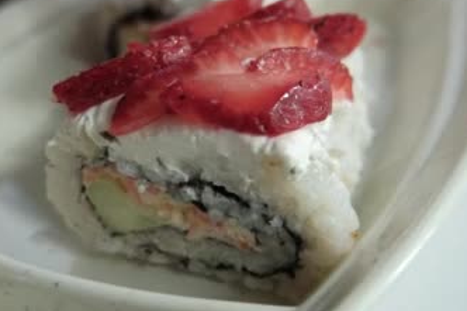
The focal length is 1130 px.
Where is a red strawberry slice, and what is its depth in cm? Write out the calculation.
Pixel: (260, 93)
Opposite edges: (169, 107), (328, 83)
Apparent span = √((328 − 169)² + (107 − 83)²) = 161 px
Real span ≈ 2.5 cm
Distance from the camera = focal length × real span / apparent span = 1130 × 2.5 / 161 = 17.5 cm
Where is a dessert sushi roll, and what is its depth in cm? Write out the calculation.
Pixel: (221, 147)
Opposite edges: (49, 194), (365, 104)
Apparent span = √((365 − 49)² + (194 − 104)²) = 329 px
Real span ≈ 5.3 cm
Distance from the camera = focal length × real span / apparent span = 1130 × 5.3 / 329 = 18.2 cm
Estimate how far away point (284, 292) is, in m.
0.19
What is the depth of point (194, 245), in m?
0.19
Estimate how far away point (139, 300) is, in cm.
16.6
